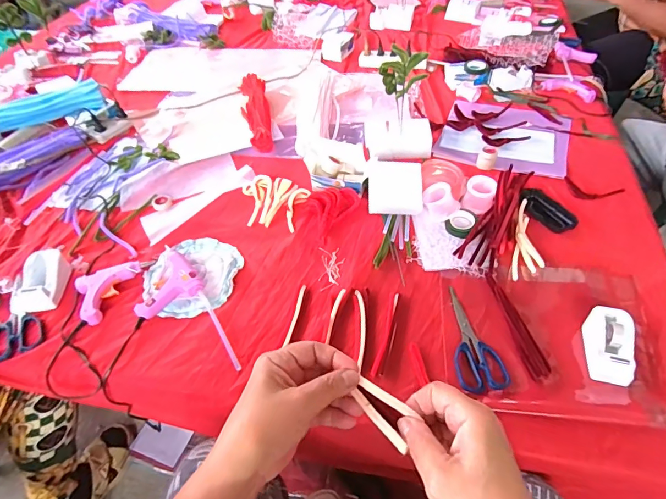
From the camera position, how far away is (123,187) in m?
0.875

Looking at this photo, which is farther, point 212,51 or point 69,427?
point 212,51

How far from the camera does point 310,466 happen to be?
3.225 feet

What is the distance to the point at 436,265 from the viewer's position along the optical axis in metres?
0.714

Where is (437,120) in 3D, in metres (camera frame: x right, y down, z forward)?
(0.257, -0.318, 1.019)

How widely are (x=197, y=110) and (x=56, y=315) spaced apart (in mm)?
620

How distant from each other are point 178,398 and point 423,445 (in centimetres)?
41.8

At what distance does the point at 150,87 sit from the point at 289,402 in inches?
45.56

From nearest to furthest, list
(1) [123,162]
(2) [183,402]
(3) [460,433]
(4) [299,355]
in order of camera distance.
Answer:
(3) [460,433] → (4) [299,355] → (2) [183,402] → (1) [123,162]

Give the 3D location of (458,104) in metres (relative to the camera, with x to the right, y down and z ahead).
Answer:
(0.310, -0.358, 1.024)

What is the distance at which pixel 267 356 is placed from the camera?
0.348m

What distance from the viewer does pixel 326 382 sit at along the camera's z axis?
33.2 centimetres

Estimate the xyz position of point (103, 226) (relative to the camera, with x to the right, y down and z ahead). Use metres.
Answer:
(-0.441, -0.044, 0.821)

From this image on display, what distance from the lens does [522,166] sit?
86.2cm

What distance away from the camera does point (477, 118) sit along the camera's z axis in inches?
40.16

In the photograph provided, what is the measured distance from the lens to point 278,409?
311mm

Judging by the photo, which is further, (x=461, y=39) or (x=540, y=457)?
(x=461, y=39)

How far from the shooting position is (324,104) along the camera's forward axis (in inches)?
39.85

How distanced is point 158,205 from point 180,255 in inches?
6.28

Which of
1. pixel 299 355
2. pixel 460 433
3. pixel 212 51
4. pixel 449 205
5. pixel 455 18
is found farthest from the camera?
pixel 455 18

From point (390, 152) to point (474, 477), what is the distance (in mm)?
747

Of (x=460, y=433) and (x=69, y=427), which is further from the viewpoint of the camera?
(x=69, y=427)

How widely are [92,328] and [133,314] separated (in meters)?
0.064
